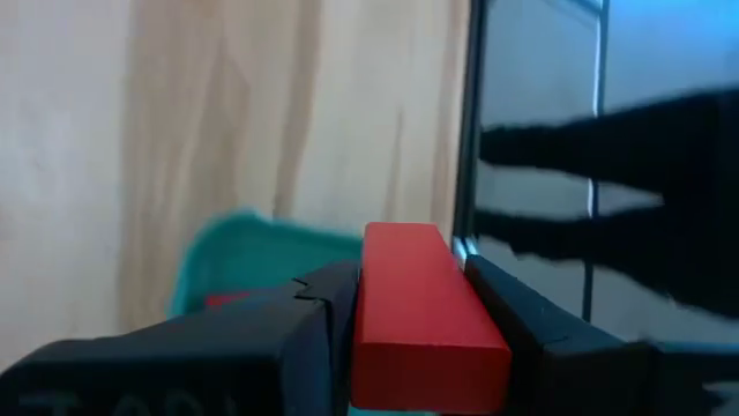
Question: How far away from the viewer does the spot at pixel (298, 125) sit? Report lengths in inches. Answer in JSON.
Answer: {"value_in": 9.8}

Question: Please tell me the depth of the red bar block at pixel (420, 312) as seen from the camera. Report lengths in inches. Answer in JSON.
Answer: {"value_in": 3.1}

Question: Estimate depth: the spot at pixel (318, 130). Report lengths in inches. Answer in JSON.
Answer: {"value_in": 10.0}

Question: What is the distance between the red bar block at pixel (420, 312) and the spot at pixel (298, 125), measured point to point? Report lengths in inches. Answer in JSON.
Answer: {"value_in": 7.8}

Question: dist the spot at pixel (223, 147) to the spot at pixel (318, 130)? Report lengths in inches. Answer in JSON.
Answer: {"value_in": 2.5}

Question: Report the depth value at the spot at pixel (223, 147). Report lengths in inches. Answer in JSON.
Answer: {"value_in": 8.9}

Question: What depth would a depth sensor at the camera report for the spot at pixel (353, 307)? Report lengths in inches. Answer in JSON.
Answer: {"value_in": 3.5}

Question: How far would I have to move to get from the spot at pixel (353, 307) to the spot at pixel (470, 80) in a straight line? Report lengths in inches. Answer in JSON.
Answer: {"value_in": 11.2}

